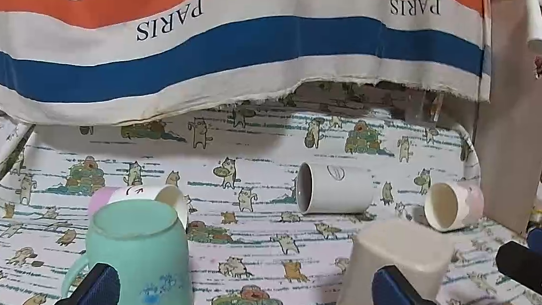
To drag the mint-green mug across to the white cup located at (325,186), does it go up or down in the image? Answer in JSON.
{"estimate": "up"}
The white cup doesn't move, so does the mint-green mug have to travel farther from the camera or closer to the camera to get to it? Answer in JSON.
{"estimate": "farther"}
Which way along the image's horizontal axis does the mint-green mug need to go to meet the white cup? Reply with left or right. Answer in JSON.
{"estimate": "right"}
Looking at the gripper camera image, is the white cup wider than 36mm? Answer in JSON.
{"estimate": true}
